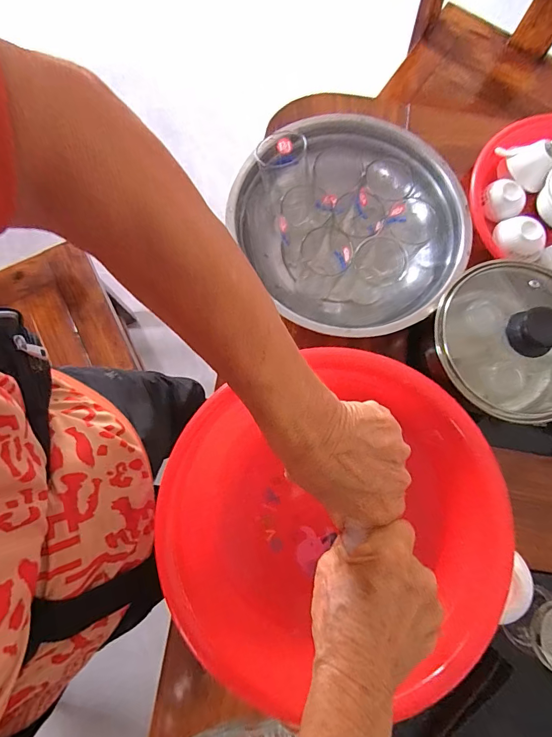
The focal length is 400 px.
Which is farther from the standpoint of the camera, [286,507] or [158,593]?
[158,593]

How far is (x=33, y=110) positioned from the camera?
0.456 ft

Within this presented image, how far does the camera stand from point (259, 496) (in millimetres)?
426

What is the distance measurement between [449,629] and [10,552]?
0.345 m

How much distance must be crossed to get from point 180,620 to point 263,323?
27.3cm

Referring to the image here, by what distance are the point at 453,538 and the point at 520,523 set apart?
130mm

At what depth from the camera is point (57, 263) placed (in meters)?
0.831

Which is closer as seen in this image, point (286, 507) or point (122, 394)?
point (286, 507)

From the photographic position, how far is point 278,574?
40.5 centimetres

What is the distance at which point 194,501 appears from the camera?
1.201 ft

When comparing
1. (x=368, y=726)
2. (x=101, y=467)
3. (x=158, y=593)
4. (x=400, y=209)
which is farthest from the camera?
(x=158, y=593)

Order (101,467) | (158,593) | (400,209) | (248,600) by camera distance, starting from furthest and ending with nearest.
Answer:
1. (158,593)
2. (400,209)
3. (248,600)
4. (101,467)

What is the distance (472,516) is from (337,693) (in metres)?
0.222

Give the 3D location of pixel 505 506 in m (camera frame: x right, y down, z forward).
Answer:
(0.204, 0.122, 0.351)

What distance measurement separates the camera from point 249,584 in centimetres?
38.6

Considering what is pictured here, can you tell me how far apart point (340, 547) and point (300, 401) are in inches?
4.39

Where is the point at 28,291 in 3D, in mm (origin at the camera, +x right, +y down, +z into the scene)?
(-509, -158, 814)

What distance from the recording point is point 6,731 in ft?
1.026

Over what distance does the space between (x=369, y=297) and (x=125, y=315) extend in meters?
0.951

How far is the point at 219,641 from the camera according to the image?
0.337m

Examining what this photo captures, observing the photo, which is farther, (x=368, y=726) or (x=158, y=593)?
(x=158, y=593)

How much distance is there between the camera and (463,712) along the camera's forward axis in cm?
39.0

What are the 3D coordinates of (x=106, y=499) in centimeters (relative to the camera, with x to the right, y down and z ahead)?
(-14.3, 11.1, 33.4)
